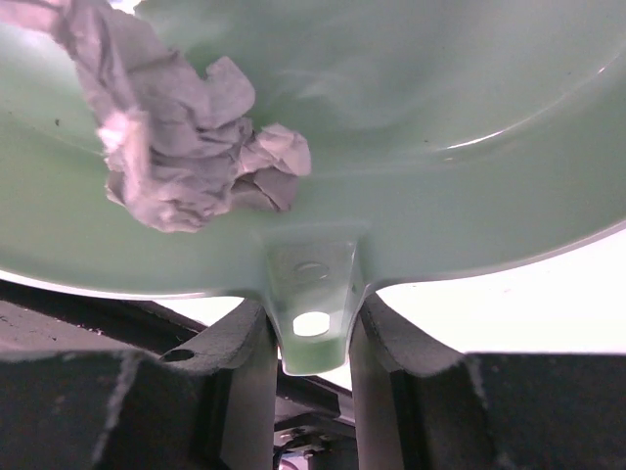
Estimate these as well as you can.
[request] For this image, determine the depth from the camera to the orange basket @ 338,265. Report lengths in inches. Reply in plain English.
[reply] The camera can't see the orange basket from here.
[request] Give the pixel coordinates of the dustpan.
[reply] 440,98
